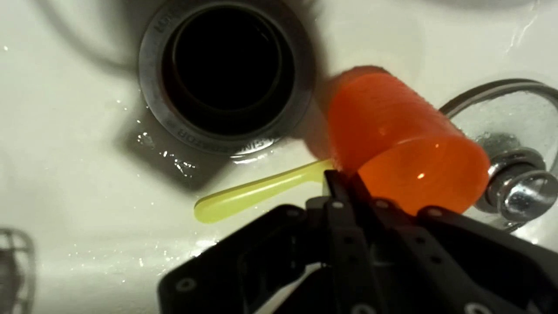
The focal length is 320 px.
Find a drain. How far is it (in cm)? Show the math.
Location: (227, 63)
Opposite edges: (140, 77), (314, 77)
Size in pixels = 314 - 140 = 174 px
True size ≈ 11.2 cm
Distance from the camera = focal length × true size / size in pixels = 320 × 11.2 / 174 = 20.6 cm
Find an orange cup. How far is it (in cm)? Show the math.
Location: (402, 171)
Opposite edges: (333, 97), (471, 204)
Size in pixels = √((471 - 333)² + (204 - 97)²) = 175 px
True size ≈ 9.9 cm
Distance from the camera = focal length × true size / size in pixels = 320 × 9.9 / 175 = 18.1 cm
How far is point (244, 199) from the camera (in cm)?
25.0
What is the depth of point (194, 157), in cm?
23.0
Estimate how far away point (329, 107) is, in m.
0.211
